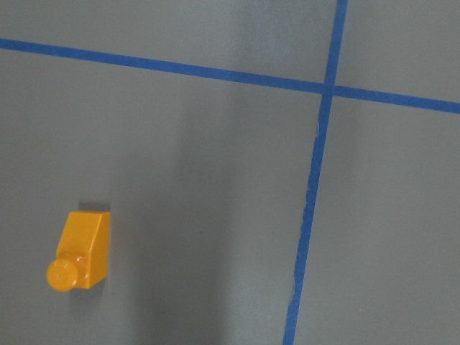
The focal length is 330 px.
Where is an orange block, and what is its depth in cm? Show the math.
Position in the image: (79, 267)
Opposite edges: (75, 288), (81, 210)
Apparent size = sqrt((81 - 75)^2 + (288 - 210)^2) = 78 px
Real size ≈ 6.9 cm
Distance = focal length * real size / apparent size = 330 * 6.9 / 78 = 29.2 cm
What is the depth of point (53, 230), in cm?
32.6
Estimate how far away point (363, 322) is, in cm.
31.4
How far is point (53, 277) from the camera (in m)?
0.270
